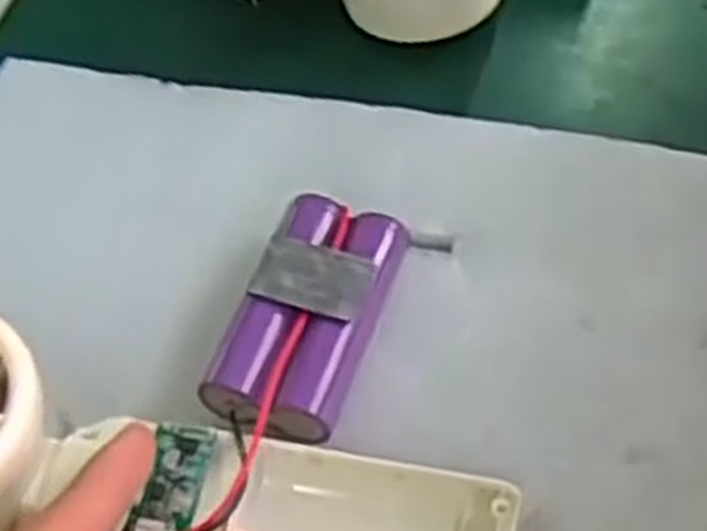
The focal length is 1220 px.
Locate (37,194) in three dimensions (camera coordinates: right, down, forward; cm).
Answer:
(-9.5, -2.2, 37.3)

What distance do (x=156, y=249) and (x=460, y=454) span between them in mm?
111

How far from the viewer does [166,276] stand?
35.8cm

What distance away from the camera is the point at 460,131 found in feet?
1.240

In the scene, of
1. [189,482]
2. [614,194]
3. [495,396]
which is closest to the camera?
[189,482]

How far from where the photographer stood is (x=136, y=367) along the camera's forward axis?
1.128 ft

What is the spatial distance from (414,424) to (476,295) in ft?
0.145

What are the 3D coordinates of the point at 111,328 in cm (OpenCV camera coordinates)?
(-6.8, 1.7, 35.1)

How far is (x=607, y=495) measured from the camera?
303 mm

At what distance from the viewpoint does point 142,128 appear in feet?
1.271

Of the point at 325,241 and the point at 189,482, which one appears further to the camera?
the point at 325,241

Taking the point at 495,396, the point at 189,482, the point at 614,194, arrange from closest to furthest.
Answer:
the point at 189,482 < the point at 495,396 < the point at 614,194

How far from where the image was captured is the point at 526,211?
360 mm

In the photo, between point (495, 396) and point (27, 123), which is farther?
point (27, 123)

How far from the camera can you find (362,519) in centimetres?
29.7

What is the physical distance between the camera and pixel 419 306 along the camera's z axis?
0.343 m

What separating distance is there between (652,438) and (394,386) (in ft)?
0.223

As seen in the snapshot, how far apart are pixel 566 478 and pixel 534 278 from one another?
0.203 ft

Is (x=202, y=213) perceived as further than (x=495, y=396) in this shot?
Yes

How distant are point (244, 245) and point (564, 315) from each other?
9.4 centimetres

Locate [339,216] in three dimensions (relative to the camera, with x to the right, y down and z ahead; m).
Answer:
(-0.004, -0.014, 0.341)

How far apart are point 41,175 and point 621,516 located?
0.199m

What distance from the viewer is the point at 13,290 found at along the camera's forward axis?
35.5 cm
